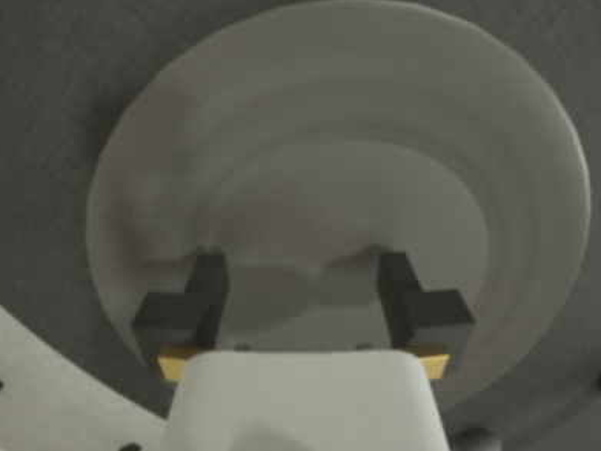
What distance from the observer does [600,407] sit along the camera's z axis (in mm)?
275

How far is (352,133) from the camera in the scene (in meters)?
0.13

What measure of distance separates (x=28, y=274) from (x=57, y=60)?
0.435 ft

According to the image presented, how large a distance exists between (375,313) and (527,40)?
0.14m

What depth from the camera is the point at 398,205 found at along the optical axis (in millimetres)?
144

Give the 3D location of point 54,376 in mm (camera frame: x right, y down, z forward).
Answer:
(-1170, 742, 1324)

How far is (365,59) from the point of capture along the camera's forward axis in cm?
10.6

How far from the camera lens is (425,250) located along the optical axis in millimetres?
155

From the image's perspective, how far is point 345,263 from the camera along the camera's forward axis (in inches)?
6.24

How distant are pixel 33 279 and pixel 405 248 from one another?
0.21 m

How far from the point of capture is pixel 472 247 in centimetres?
15.4

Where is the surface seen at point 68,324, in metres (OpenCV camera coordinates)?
(-0.150, 0.066, 0.192)

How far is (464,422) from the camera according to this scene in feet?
0.81
